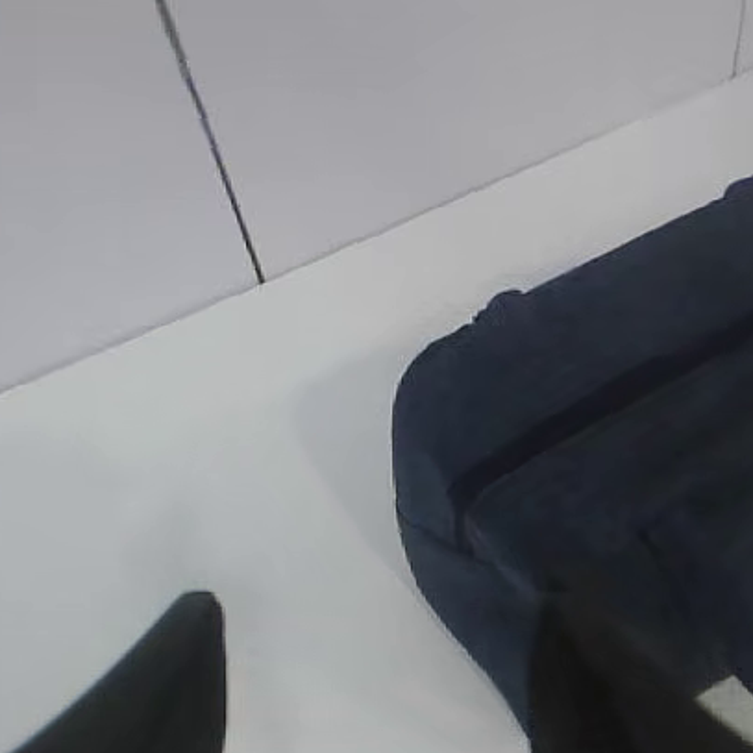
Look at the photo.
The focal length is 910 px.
Input: Moving forward 4 in along where it's aimed, does the hand stay short of the bag at pixel (x=672, y=428)? Yes or no?
Output: Yes.
Input: In order to align with the bag at pixel (x=672, y=428), should the arm translate left or right? Reply in plain English.
Output: Relative to the end effector, the bag at pixel (x=672, y=428) falls on the right.
